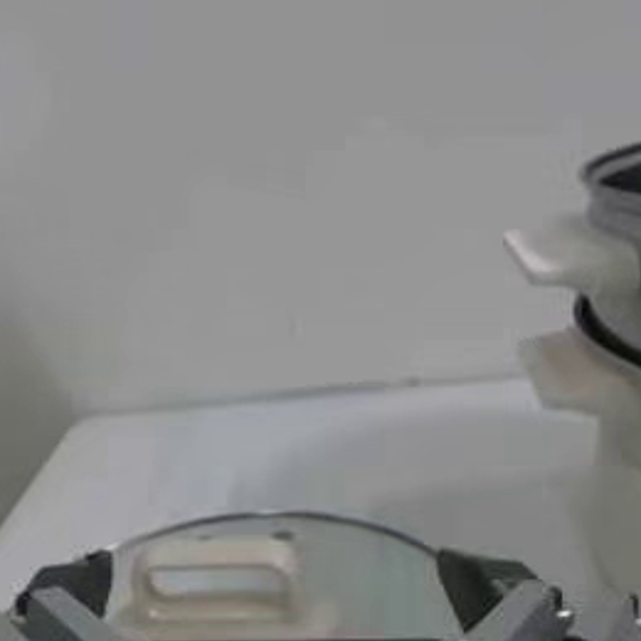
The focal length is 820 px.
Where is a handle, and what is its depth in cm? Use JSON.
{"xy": [568, 255], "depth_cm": 35.8}
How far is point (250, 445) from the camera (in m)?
0.682
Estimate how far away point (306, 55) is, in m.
0.661
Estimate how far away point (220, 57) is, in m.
0.670
